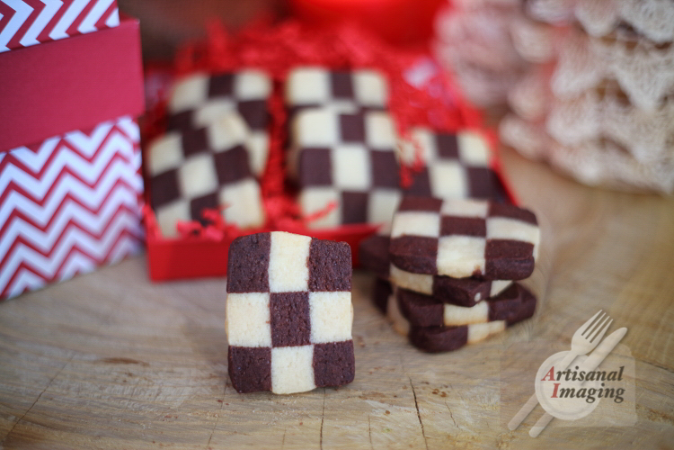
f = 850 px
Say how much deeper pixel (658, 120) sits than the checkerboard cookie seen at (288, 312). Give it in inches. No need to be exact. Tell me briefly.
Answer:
About 3 inches.
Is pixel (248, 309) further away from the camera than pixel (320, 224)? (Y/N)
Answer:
N
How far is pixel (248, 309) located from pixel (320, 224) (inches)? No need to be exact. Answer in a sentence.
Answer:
That's roughly 3 inches.
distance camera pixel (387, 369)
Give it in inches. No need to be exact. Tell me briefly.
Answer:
12 inches.
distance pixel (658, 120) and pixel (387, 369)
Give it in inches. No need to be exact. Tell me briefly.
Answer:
Roughly 6 inches in a straight line.
